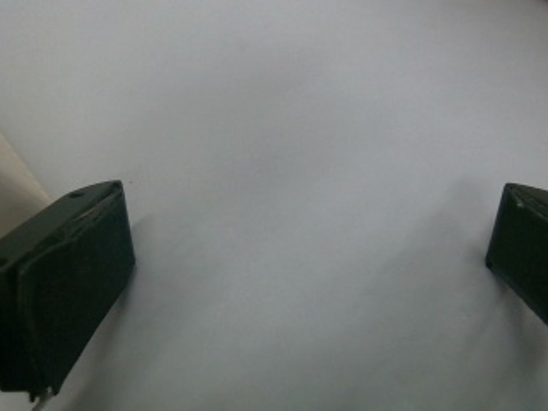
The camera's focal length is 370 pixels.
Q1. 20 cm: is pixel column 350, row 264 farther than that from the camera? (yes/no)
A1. No

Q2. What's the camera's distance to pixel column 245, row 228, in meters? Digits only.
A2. 0.10

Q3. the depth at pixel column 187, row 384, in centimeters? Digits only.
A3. 9

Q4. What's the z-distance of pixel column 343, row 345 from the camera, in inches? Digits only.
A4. 3

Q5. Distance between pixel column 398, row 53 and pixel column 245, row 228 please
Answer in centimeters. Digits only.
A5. 8

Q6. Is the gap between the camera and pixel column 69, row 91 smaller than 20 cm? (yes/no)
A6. Yes

